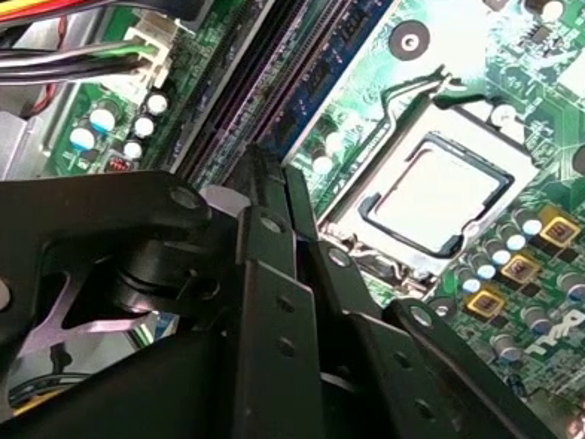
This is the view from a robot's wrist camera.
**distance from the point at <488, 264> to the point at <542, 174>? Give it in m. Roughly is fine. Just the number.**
0.04

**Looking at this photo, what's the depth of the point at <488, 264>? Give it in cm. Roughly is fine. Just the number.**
22

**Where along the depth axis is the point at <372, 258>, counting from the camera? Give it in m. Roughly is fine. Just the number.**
0.22

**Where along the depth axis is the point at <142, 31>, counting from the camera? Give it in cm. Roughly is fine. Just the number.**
15

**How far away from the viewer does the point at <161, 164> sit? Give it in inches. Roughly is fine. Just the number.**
7

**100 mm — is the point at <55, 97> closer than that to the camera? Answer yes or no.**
no

